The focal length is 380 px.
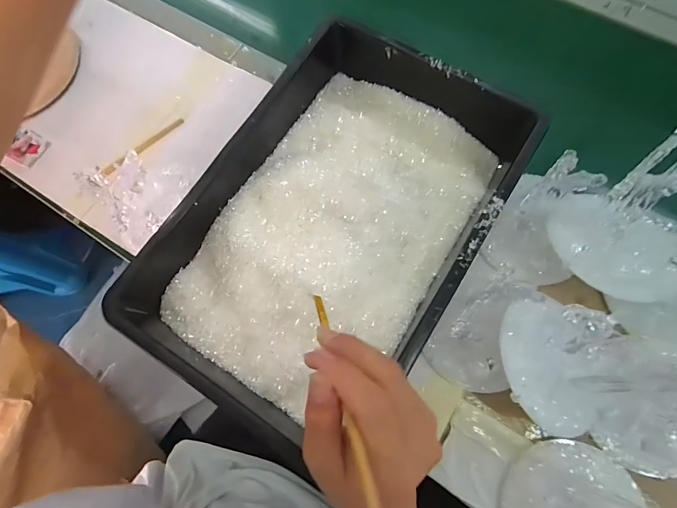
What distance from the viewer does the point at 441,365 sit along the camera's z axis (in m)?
0.403

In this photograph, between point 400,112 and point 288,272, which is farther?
point 400,112

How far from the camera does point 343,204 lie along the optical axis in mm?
439

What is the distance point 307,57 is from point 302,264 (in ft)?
0.771

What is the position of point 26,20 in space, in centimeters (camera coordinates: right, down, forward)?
(-18.6, -13.9, 21.7)

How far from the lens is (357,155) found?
0.453 metres

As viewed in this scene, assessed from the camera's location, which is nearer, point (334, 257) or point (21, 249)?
point (334, 257)

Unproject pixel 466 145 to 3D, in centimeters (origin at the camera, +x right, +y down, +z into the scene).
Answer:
(15.3, -13.2, 45.3)

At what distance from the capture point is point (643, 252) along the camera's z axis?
1.156 ft

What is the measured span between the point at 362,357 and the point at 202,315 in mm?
230

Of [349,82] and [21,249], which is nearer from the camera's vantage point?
[349,82]

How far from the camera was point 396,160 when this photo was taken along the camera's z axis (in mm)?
455

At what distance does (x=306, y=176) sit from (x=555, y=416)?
0.341 m

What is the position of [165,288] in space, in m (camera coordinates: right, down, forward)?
(-0.191, 0.038, 0.410)

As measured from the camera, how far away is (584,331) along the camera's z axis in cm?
31.6

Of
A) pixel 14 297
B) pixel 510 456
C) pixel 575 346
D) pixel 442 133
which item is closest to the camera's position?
pixel 575 346

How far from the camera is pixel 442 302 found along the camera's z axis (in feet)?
1.114

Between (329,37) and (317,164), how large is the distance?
0.487 feet

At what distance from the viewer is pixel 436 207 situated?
1.415 feet

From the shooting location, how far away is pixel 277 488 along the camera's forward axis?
0.443 metres

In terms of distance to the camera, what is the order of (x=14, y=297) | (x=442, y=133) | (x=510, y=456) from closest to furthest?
(x=510, y=456) → (x=442, y=133) → (x=14, y=297)

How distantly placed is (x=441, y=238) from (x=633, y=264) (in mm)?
174

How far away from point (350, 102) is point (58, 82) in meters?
0.404
